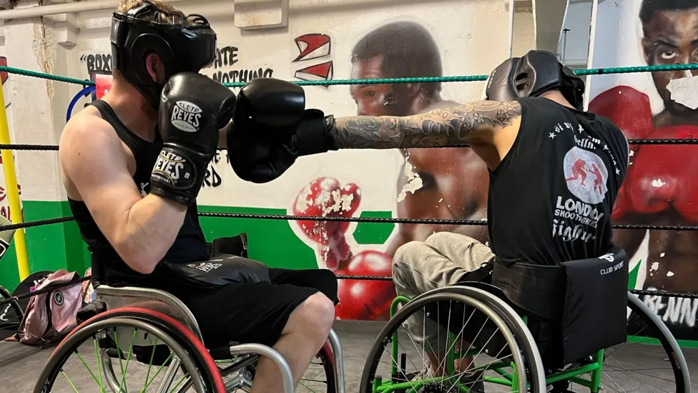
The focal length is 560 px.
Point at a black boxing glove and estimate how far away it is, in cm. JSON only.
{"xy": [189, 134], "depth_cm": 126.0}
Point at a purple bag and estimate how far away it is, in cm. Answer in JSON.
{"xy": [51, 311], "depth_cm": 244.6}
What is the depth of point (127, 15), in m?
1.356
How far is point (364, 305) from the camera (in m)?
2.877
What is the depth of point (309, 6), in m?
2.748
